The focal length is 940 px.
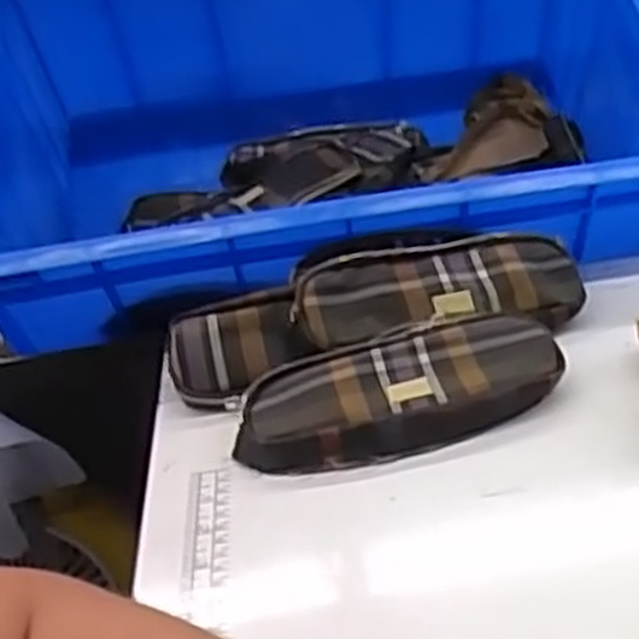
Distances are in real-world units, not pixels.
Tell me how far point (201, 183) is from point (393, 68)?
0.721ft

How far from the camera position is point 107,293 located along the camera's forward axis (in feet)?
2.13

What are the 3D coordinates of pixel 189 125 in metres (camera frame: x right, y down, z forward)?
(-0.125, -0.187, 0.950)

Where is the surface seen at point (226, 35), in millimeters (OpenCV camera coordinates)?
(-83, -257, 891)

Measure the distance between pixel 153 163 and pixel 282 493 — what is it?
0.50 metres

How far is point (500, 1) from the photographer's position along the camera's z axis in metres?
0.90

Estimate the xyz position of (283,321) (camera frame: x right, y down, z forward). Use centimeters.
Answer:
(-2.1, 0.2, 58.0)

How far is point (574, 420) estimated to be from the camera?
1.686ft

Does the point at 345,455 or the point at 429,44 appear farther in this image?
the point at 429,44

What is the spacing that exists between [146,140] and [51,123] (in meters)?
0.09

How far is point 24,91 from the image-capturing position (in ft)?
2.73

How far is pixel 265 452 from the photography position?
0.51 m

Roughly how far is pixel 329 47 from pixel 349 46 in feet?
0.06

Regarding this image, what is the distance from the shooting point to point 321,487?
19.57 inches

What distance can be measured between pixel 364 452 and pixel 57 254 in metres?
0.25

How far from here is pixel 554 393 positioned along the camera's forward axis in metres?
0.53

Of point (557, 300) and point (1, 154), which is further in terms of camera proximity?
point (1, 154)

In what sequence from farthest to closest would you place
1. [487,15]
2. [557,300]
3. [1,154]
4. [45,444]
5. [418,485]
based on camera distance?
[487,15] > [1,154] > [45,444] > [557,300] > [418,485]

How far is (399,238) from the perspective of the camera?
24.23 inches

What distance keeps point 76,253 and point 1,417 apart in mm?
142

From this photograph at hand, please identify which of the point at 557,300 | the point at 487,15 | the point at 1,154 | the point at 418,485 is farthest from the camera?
the point at 487,15

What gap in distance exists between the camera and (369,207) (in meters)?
0.62
